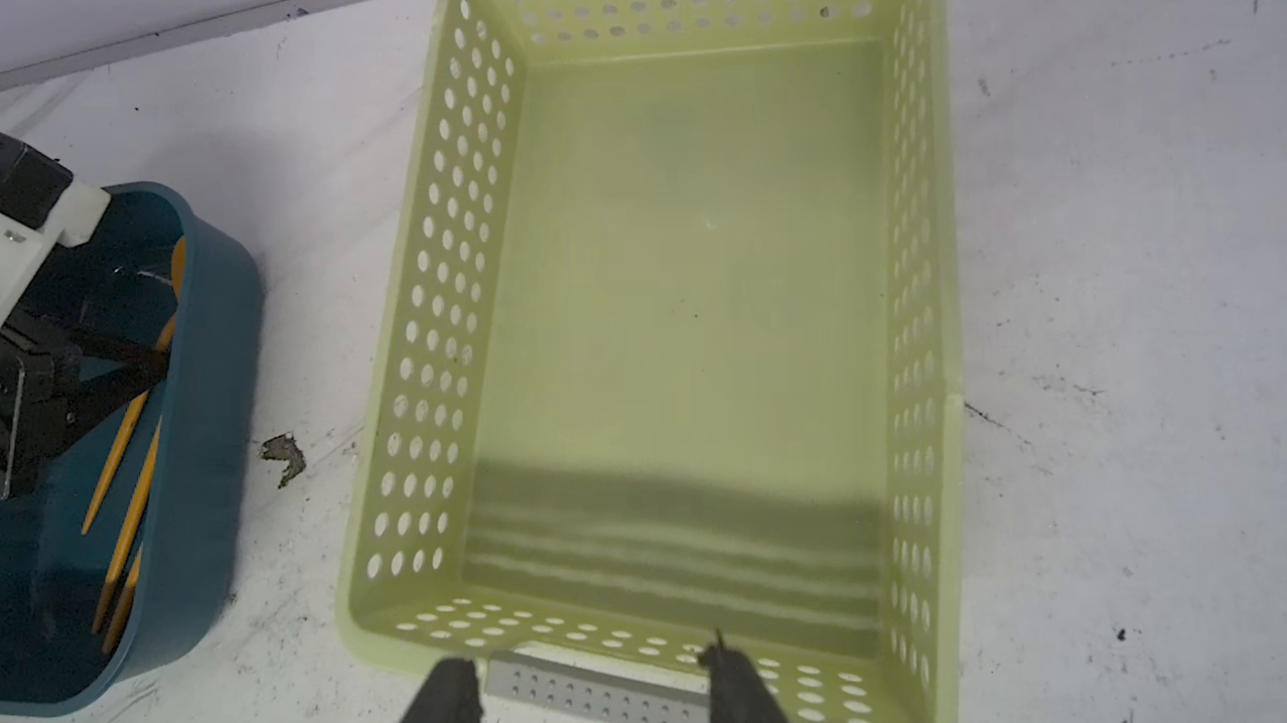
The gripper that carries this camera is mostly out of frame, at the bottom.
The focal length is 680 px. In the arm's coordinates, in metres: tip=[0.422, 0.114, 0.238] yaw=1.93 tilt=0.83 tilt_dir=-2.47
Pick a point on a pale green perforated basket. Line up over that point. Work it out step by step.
Pale green perforated basket: at (665, 452)
Where the gripper would land: (738, 586)
Gap right in the image: about -0.029 m
Gap up in the image: about 0.054 m
Image right, in the arm's axes = (cos(yaw), sin(yaw)) = (cos(1.93), sin(1.93)) = (-0.352, 0.936)
Image up, in the arm's axes = (-sin(yaw), cos(yaw)) = (-0.936, -0.352)
Move = gap right * image right + gap up * image up = -0.029 * (-0.352, 0.936) + 0.054 * (-0.936, -0.352) = (-0.040, -0.046) m
Goal = tip + move = (0.422, 0.114) + (-0.040, -0.046) = (0.382, 0.068) m
Length of the move = sqrt((-0.040)^2 + (-0.046)^2) = 0.061 m
Lined up before moving (within 0.02 m)? 0.061 >= 0.02, so no
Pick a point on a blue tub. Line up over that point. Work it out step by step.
Blue tub: at (0, 649)
Where the gripper would land: (738, 586)
Gap right in the image: about -0.383 m
Gap up in the image: about -0.032 m
Image right, in the arm's axes = (cos(yaw), sin(yaw)) = (cos(1.93), sin(1.93)) = (-0.352, 0.936)
Image up, in the arm's axes = (-sin(yaw), cos(yaw)) = (-0.936, -0.352)
Move = gap right * image right + gap up * image up = -0.383 * (-0.352, 0.936) + (-0.032) * (-0.936, -0.352) = (0.165, -0.347) m
Goal = tip + move = (0.422, 0.114) + (0.165, -0.347) = (0.587, -0.233) m
Length of the move = sqrt(0.165^2 + (-0.347)^2) = 0.384 m
Lined up before moving (within 0.02 m)? 0.384 >= 0.02, so no
